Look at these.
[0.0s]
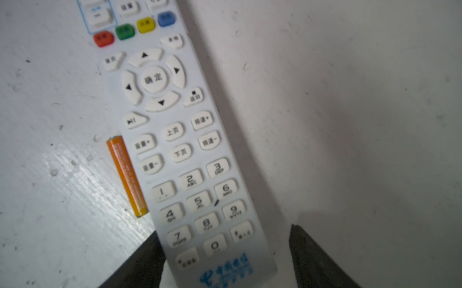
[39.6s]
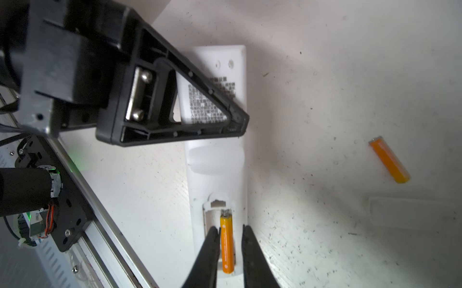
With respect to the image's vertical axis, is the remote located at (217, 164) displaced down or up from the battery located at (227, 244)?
up
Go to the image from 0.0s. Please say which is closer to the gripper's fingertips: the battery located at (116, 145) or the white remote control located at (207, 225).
white remote control
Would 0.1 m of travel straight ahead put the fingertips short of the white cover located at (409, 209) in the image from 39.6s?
no
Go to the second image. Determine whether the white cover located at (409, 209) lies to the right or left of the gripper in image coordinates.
right
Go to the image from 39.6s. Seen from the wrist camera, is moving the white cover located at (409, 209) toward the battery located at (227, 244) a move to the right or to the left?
left
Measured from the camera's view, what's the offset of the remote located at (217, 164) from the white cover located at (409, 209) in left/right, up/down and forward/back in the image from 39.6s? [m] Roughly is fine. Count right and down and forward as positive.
[-0.18, -0.04, -0.03]
